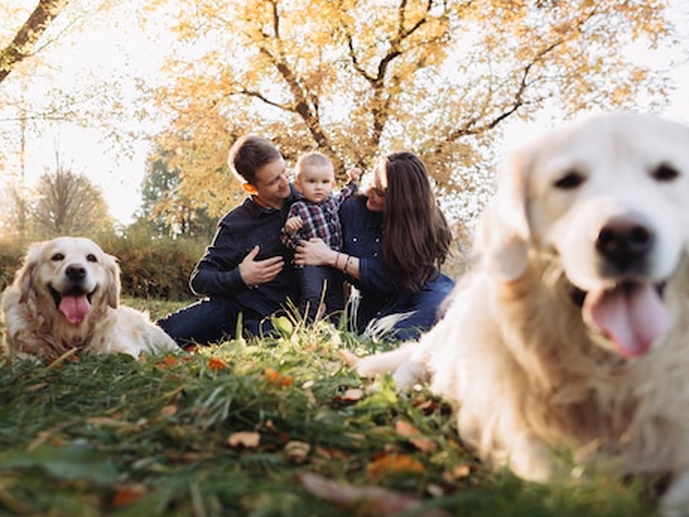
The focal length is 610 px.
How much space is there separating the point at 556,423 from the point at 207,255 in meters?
4.52

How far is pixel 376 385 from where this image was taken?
260 centimetres

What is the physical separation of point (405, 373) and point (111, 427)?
1432mm

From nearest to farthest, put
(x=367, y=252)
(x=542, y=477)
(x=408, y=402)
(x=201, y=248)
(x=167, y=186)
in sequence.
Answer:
(x=542, y=477) < (x=408, y=402) < (x=367, y=252) < (x=201, y=248) < (x=167, y=186)

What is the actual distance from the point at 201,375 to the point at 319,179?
3158 millimetres

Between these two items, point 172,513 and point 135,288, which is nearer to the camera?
point 172,513

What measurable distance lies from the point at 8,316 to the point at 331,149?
8887 mm

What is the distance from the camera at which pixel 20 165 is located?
1255 cm

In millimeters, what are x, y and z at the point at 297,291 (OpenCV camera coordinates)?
(-446, 312, 5734)

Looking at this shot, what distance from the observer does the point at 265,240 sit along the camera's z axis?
5703mm

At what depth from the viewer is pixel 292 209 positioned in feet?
18.0

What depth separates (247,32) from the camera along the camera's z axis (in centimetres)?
1280

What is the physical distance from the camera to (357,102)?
1295 centimetres

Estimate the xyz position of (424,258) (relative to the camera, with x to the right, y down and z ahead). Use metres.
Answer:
(0.67, 0.00, 5.12)

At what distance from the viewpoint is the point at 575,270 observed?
1.64m

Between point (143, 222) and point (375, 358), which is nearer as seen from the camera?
point (375, 358)

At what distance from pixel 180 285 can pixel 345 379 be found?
13.5 meters

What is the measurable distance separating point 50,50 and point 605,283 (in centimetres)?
1109

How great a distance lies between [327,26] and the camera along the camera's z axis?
41.7ft

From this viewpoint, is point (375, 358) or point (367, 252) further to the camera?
point (367, 252)

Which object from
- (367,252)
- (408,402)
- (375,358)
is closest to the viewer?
(408,402)

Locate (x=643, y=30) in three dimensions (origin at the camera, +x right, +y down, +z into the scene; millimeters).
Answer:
(5961, -4539, 12507)

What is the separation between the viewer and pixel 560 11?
1255 cm
